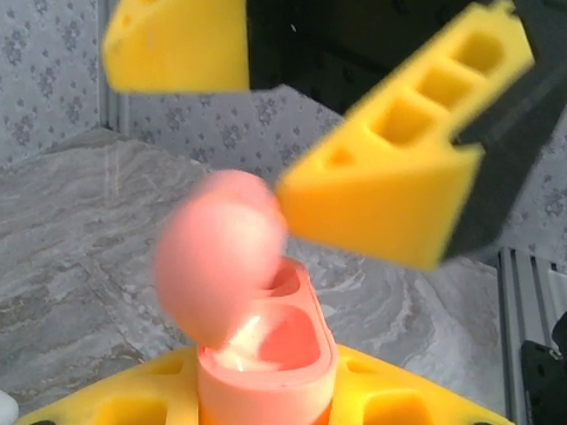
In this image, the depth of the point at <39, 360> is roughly 41.3 centimeters.
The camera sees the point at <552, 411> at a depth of 45.9 centimeters.
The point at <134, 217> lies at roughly 62.5 centimeters from the camera.
